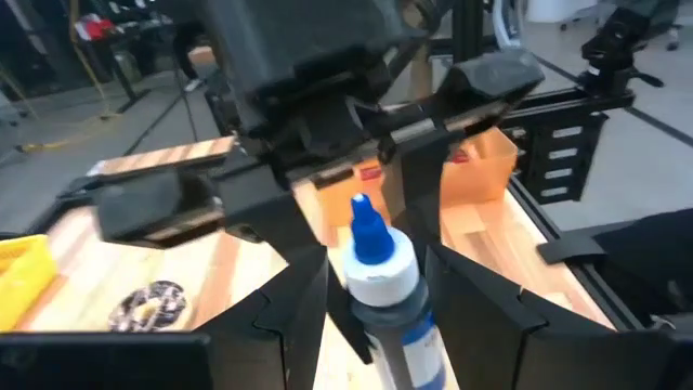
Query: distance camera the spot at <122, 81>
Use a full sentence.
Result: In camera coordinates, the spot at <122, 81> has a depth of 452.6 centimetres.
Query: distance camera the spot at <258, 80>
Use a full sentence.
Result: In camera coordinates, the spot at <258, 80> has a depth of 8.7 centimetres.
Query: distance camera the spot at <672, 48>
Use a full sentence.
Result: In camera coordinates, the spot at <672, 48> has a depth of 304.3 centimetres.
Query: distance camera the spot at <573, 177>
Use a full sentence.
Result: In camera coordinates, the spot at <573, 177> has a depth of 65.6 centimetres.
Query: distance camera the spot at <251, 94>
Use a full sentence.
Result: In camera coordinates, the spot at <251, 94> has a depth of 9.1 centimetres.
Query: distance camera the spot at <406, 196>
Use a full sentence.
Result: In camera coordinates, the spot at <406, 196> has a depth of 13.9 centimetres.
